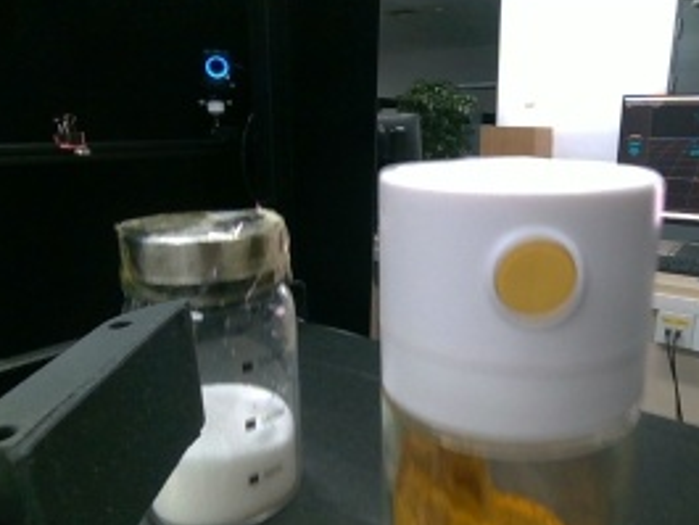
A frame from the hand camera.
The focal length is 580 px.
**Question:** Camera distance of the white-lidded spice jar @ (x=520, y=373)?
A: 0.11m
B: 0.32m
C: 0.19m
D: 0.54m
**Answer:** A: 0.11m

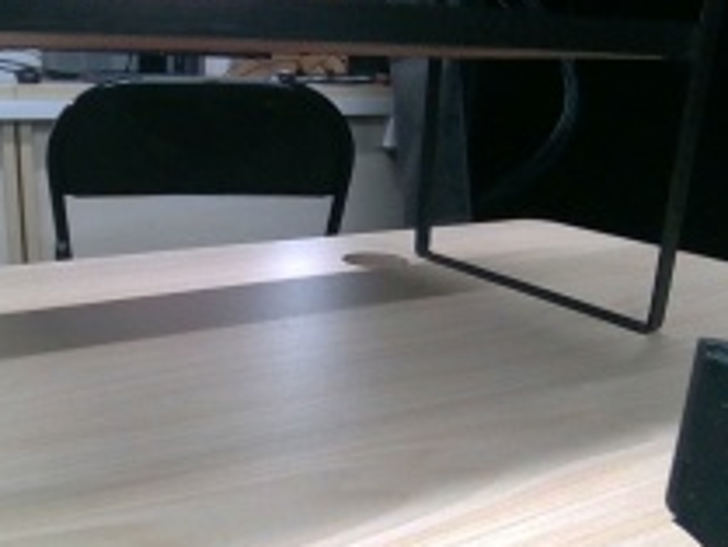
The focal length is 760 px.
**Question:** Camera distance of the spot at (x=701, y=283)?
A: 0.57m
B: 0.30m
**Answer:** A: 0.57m

